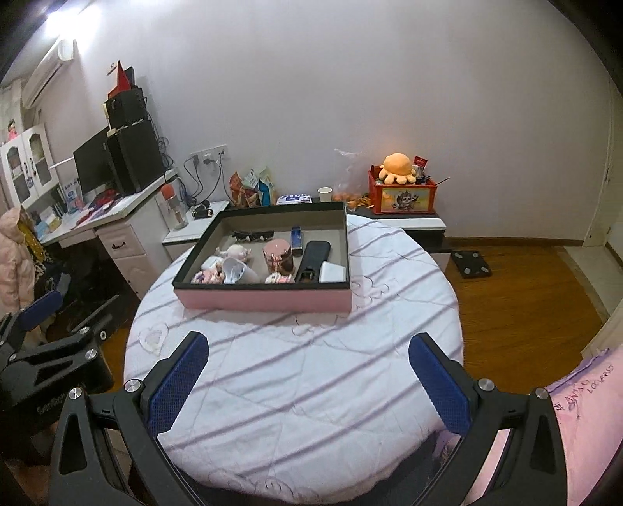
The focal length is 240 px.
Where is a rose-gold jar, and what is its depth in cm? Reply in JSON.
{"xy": [277, 252], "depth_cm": 35.4}
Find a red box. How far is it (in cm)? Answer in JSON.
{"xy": [412, 199], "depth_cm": 101.7}
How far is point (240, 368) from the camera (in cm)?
27.0
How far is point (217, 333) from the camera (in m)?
0.31
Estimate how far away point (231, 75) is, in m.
0.85
